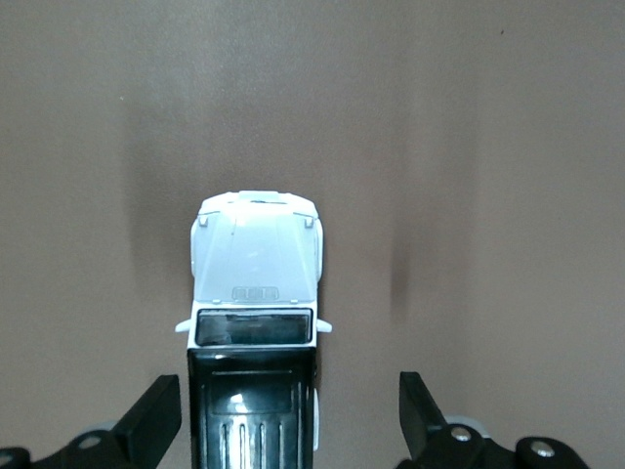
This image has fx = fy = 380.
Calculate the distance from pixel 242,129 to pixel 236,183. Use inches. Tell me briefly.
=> As the crow flies, pixel 242,129 to pixel 236,183 is 0.9in.
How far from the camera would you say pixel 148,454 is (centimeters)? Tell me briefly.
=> From the viewpoint of this photo, pixel 148,454 is 12.3cm away.
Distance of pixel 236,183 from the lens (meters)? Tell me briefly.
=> Seen from the camera, pixel 236,183 lies at a depth of 0.165m.
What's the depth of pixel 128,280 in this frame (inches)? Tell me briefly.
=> Looking through the camera, pixel 128,280 is about 6.6in away.
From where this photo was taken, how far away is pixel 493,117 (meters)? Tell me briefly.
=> Pixel 493,117 appears at a camera distance of 0.171m.
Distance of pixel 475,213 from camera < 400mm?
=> Yes
